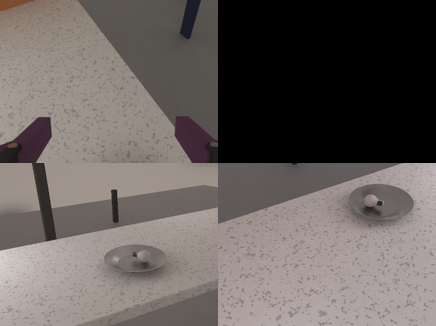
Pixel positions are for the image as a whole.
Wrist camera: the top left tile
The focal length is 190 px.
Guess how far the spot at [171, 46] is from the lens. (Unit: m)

Roughly 1.80 m from the viewpoint.

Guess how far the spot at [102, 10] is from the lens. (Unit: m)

Roughly 2.30 m from the viewpoint.

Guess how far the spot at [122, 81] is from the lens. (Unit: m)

Roughly 0.56 m from the viewpoint.

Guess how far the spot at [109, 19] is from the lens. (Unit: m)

Roughly 2.17 m from the viewpoint.

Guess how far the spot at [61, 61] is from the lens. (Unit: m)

Roughly 0.63 m from the viewpoint.

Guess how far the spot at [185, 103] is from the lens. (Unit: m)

Roughly 1.42 m from the viewpoint.

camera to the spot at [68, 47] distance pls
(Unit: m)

Looks like 0.67 m.

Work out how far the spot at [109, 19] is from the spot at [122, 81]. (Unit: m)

Straight line: 1.76 m.

